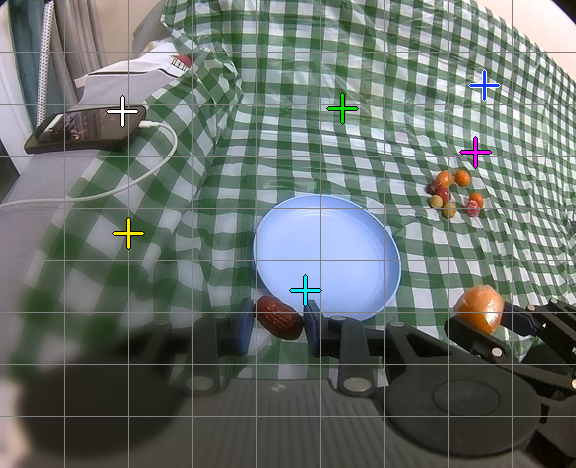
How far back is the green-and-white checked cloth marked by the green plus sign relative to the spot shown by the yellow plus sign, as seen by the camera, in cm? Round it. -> 31 cm
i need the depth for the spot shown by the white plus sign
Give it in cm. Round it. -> 25 cm
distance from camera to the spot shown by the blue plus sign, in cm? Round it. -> 47 cm
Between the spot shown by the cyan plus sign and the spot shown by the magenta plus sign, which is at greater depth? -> the spot shown by the magenta plus sign
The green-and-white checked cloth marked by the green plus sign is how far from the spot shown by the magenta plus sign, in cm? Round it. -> 38 cm
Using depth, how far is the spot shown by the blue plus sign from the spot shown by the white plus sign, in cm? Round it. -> 82 cm
